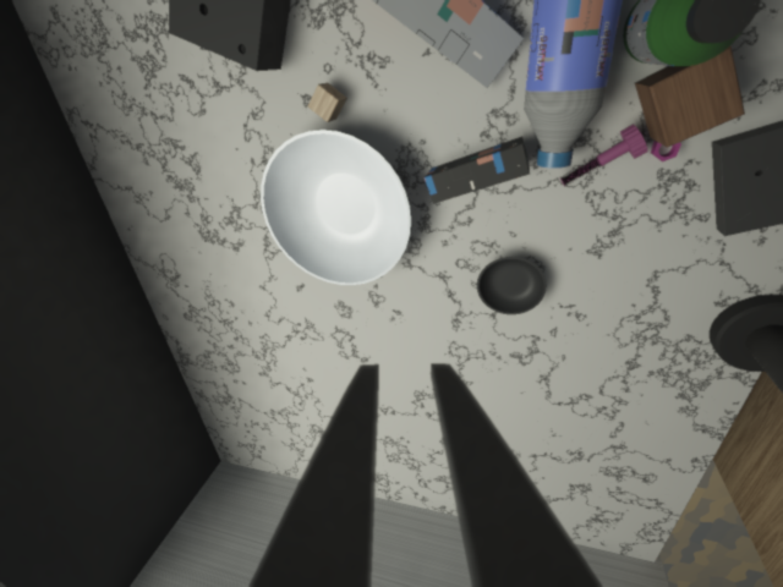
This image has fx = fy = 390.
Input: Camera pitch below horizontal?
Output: 55°
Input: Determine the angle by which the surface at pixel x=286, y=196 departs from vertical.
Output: 48°
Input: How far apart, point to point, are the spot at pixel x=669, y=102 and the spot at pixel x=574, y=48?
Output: 3.4 in
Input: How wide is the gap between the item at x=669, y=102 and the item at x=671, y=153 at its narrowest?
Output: 0.2 in
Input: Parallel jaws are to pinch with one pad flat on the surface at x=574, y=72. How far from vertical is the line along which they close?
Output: 4°
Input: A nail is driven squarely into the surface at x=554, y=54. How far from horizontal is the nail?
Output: 65°
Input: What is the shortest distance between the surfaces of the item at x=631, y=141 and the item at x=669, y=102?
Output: 0.3 in
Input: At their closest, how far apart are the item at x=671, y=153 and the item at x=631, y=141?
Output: 0.3 in
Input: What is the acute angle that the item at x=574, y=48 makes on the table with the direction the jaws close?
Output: 86°
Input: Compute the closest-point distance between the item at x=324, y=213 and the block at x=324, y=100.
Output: 0.5 in
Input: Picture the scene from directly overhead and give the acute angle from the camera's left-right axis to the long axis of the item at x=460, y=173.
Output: 22°
